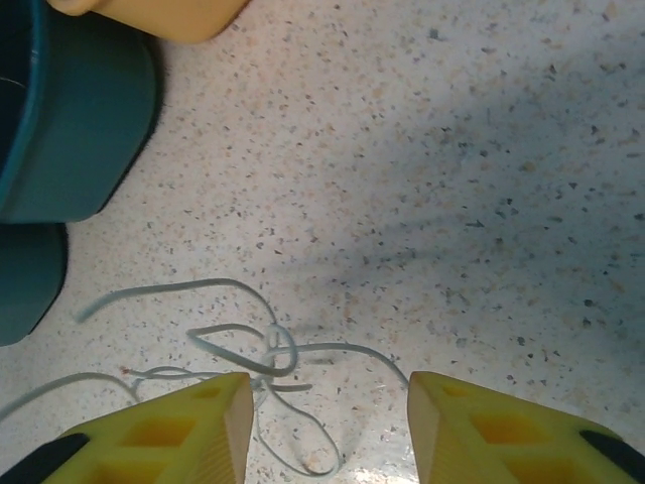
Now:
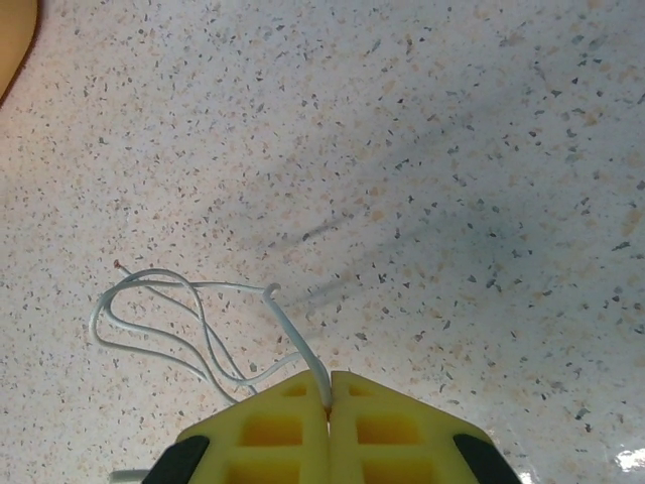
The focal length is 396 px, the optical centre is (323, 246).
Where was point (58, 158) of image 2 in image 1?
[347, 56]
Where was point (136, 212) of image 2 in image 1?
[484, 153]
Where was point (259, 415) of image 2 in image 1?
on the gripper
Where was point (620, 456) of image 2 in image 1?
out of view
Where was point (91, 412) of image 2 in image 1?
[337, 408]
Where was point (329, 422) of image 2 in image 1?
on the gripper
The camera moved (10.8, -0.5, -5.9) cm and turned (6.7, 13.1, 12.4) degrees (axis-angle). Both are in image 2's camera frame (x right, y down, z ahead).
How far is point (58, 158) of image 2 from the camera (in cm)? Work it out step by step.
In image 1: (347, 56)
Lens distortion: small
Without the rotation = (347, 56) rotated by (-6.7, -13.1, -12.4) degrees = (222, 115)
Shift in x = 222 − 58 = 164 px
Pixels from centre = 222 − 323 = -101 px
Depth = (focal length × move right − pixels from centre × move ahead) ÷ shift = (396 × 10.8 − (-101) × (-5.9)) ÷ 164 = (4276.8 − 595.9) ÷ 164 = 3680.9 ÷ 164 = 22.4 cm
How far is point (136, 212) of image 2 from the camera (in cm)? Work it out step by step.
In image 1: (484, 153)
Lens distortion: small
Without the rotation = (484, 153) rotated by (-6.7, -13.1, -12.4) degrees = (367, 184)
Shift in x = 367 − 136 = 231 px
Pixels from centre = 367 − 323 = 44 px
Depth = (focal length × move right − pixels from centre × move ahead) ÷ shift = (396 × 10.8 − 44 × (-5.9)) ÷ 231 = (4276.8 − (-259.6)) ÷ 231 = 4536.4 ÷ 231 = 19.6 cm
